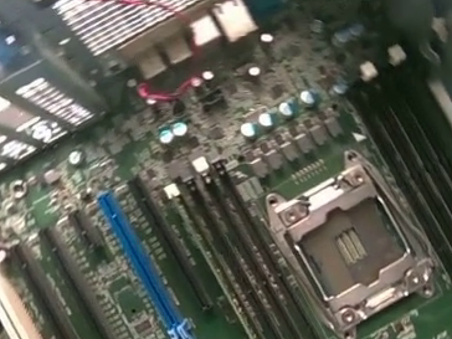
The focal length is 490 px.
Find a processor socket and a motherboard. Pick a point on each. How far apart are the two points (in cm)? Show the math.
Processor socket: pixel (355, 244), depth ≈ 30.0 cm
Motherboard: pixel (292, 214), depth ≈ 29.6 cm
Offset in the image plane ≈ 4.4 cm
Depth offset = 30.0 − 29.6 = 0.4 cm
Total distance = √(offset in the image plane² + depth offset²) = √(4.4² + 0.4²) = 4.4 cm
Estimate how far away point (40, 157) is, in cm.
30.2
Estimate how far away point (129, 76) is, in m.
0.297
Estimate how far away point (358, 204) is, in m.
0.299
